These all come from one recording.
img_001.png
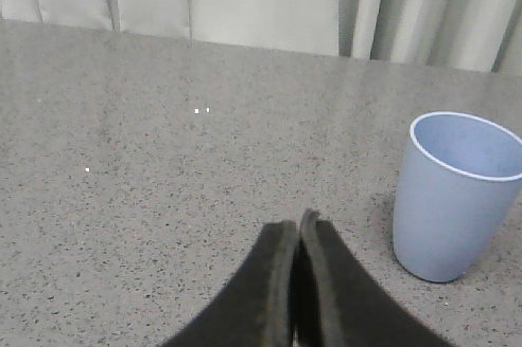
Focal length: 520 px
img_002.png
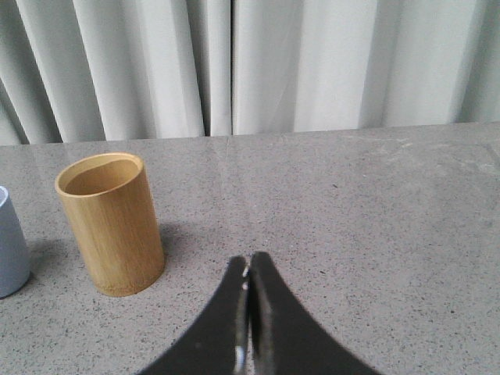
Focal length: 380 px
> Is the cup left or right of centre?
left
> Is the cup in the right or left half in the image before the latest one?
right
